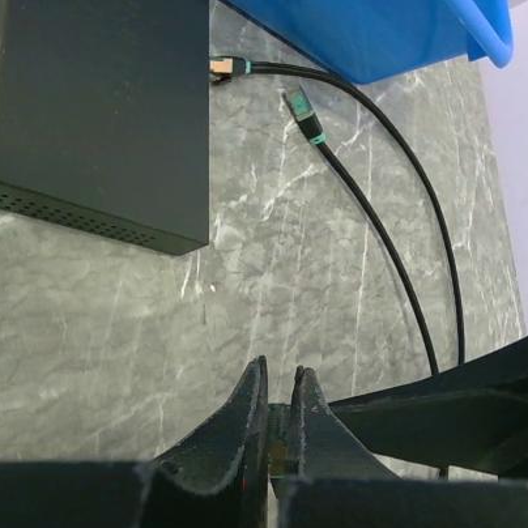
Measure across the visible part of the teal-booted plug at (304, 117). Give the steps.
Physical size ≈ 4.5 cm
Edge pixels: (290, 88), (318, 144)
Size in pixels = √((318 − 290)² + (144 − 88)²) = 63 px
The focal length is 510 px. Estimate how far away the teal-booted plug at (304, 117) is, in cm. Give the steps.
Distance = focal length × physical size ÷ size in pixels = 510 × 4.5 ÷ 63 = 36.4 cm
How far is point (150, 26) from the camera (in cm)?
24.6
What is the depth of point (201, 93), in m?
0.27
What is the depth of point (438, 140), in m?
0.59
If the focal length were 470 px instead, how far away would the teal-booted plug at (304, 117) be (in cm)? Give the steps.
Distance = focal length × physical size ÷ size in pixels = 470 × 4.5 ÷ 63 = 33.6 cm
